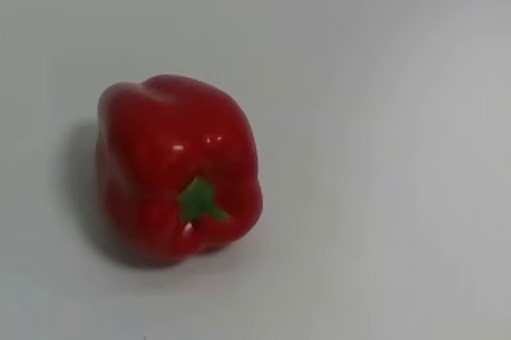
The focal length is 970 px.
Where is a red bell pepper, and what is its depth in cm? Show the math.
Pixel: (179, 188)
Opposite edges: (166, 77), (188, 255)
Apparent size = √((188 - 166)² + (255 - 77)²) = 179 px
Physical size ≈ 8.8 cm
Depth = focal length × physical size / apparent size = 970 × 8.8 / 179 = 47.7 cm
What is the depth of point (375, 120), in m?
0.525
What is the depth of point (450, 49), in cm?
55.9
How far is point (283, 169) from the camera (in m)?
0.503
